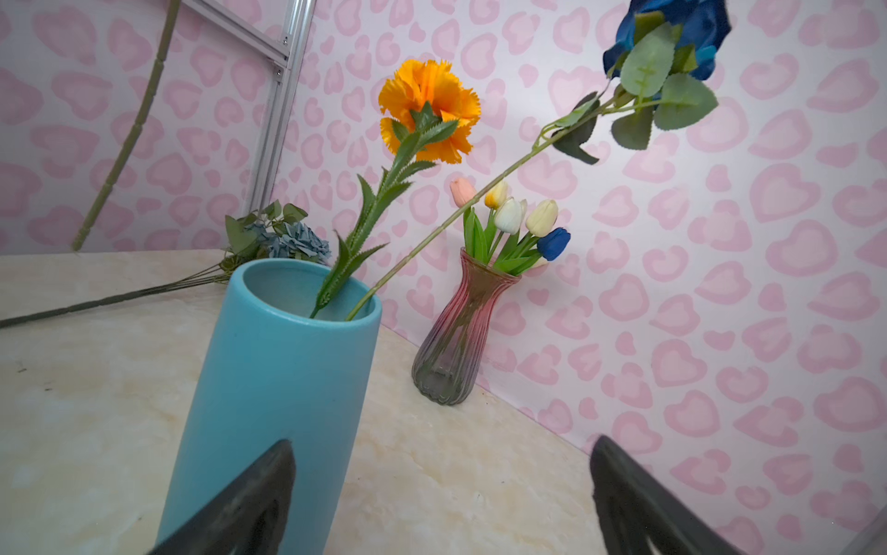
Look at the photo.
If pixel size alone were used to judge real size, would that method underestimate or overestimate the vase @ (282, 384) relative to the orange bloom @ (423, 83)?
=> Overestimate
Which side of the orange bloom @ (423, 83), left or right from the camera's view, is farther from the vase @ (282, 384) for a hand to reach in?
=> Right
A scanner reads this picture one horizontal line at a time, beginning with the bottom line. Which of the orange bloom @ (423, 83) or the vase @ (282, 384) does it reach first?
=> The vase
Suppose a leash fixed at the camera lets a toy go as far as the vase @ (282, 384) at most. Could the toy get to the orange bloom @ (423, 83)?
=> No
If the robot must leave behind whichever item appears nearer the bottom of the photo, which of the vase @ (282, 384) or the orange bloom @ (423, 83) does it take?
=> The orange bloom
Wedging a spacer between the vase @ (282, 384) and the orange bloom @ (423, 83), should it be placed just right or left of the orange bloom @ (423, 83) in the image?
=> Left
